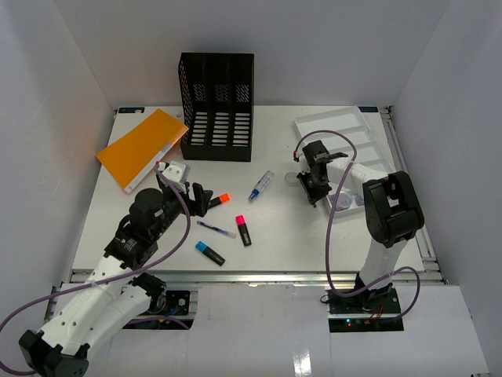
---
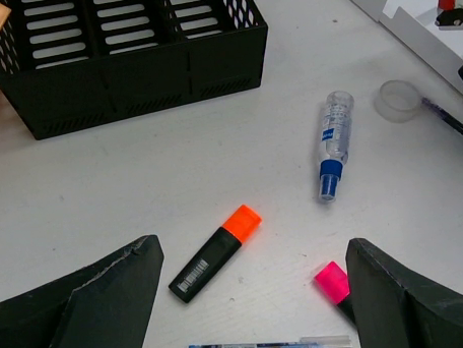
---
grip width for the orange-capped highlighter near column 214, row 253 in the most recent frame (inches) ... 1.0
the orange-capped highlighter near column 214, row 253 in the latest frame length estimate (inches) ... 4.2
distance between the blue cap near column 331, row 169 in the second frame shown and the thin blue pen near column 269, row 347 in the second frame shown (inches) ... 7.1
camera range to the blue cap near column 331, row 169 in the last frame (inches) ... 15.9
